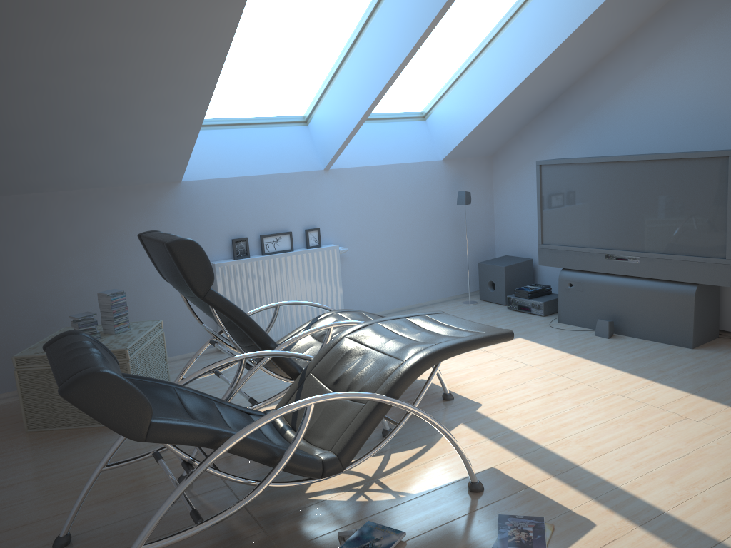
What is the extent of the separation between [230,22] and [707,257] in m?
3.63

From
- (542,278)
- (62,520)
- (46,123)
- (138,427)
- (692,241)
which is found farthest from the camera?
(542,278)

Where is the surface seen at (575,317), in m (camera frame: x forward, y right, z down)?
(5.54, 1.83, 0.38)

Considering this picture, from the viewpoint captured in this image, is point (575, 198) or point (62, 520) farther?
point (575, 198)

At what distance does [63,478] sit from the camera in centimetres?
342

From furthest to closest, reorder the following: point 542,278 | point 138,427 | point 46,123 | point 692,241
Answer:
1. point 542,278
2. point 692,241
3. point 46,123
4. point 138,427

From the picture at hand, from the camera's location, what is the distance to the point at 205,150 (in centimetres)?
547

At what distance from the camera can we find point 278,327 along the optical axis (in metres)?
5.73

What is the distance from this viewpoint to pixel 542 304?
19.3 ft

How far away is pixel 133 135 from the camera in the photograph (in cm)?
441

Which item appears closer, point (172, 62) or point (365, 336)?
point (365, 336)

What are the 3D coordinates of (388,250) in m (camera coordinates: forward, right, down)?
(6.39, 0.23, -0.24)

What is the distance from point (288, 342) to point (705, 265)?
312 centimetres

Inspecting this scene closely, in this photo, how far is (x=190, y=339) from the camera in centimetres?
545

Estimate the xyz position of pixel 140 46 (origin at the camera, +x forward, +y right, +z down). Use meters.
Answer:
(3.58, -1.27, -1.29)

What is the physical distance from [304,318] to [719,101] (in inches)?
150

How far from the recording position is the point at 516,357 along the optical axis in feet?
15.8

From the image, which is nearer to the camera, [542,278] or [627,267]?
[627,267]

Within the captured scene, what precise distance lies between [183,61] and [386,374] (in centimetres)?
233

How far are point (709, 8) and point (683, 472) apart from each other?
352cm

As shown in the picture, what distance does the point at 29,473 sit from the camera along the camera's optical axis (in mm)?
3504

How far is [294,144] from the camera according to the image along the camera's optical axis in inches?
232

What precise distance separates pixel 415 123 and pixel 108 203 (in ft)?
10.6
